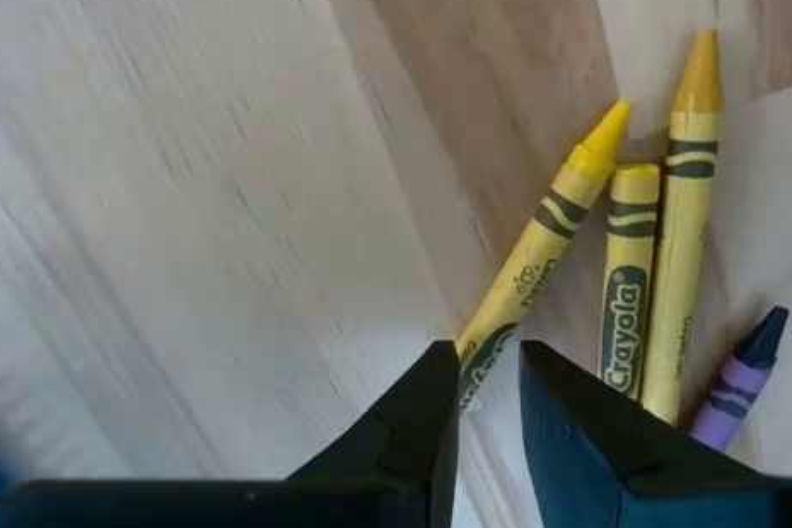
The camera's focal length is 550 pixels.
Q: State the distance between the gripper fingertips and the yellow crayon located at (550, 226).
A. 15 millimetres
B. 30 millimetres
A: B
